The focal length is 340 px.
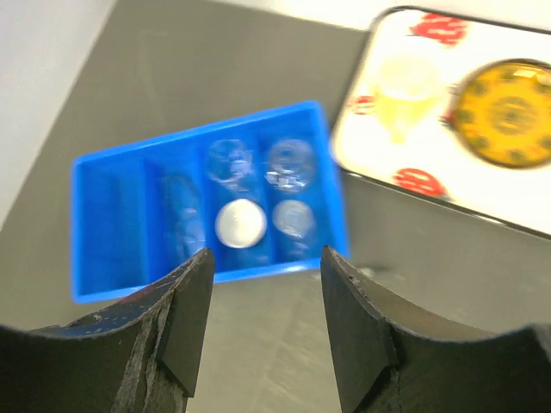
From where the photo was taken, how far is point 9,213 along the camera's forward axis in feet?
1.892

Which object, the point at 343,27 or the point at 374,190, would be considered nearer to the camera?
the point at 374,190

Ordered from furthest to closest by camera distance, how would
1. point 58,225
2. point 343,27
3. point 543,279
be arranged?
point 58,225 → point 343,27 → point 543,279

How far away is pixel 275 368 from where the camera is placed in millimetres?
436

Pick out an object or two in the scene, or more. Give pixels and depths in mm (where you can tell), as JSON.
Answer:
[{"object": "pale glass", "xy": [405, 85]}, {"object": "tray", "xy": [469, 186], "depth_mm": 427}, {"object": "yellow disc", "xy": [508, 112], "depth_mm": 432}]

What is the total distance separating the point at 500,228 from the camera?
0.414 m

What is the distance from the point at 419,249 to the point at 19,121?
68.6 centimetres

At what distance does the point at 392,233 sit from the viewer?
1.443ft

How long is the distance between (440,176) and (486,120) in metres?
0.095

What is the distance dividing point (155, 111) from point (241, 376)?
427 millimetres

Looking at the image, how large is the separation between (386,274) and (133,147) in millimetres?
368

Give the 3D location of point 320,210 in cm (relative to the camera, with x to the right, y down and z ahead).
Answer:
(5.9, 0.1, 44.2)

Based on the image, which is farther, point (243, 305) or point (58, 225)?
point (58, 225)

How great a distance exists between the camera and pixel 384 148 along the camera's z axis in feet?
1.509

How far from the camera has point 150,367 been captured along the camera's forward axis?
0.072 meters

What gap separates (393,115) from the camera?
1.282 feet

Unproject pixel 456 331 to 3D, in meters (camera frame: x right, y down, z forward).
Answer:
(0.035, 0.023, 0.064)

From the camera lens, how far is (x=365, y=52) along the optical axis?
1.627ft
